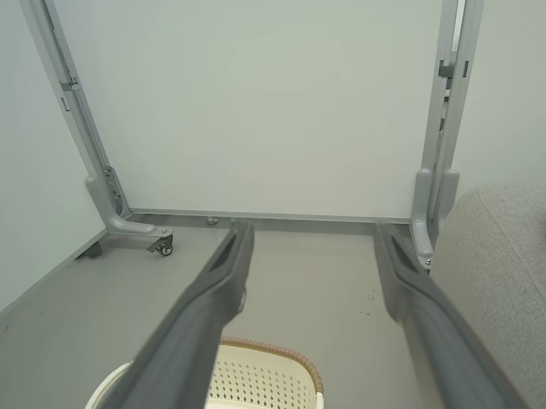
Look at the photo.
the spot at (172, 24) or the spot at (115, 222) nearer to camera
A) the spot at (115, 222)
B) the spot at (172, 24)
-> B) the spot at (172, 24)
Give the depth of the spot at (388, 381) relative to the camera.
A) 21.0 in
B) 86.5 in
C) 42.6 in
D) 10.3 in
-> A) 21.0 in
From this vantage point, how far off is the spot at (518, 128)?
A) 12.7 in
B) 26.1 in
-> B) 26.1 in
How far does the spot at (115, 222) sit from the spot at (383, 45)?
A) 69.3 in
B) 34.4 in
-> B) 34.4 in
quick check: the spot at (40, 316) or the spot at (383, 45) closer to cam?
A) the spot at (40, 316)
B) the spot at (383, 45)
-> B) the spot at (383, 45)
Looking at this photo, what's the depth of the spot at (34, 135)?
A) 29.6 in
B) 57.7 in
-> A) 29.6 in
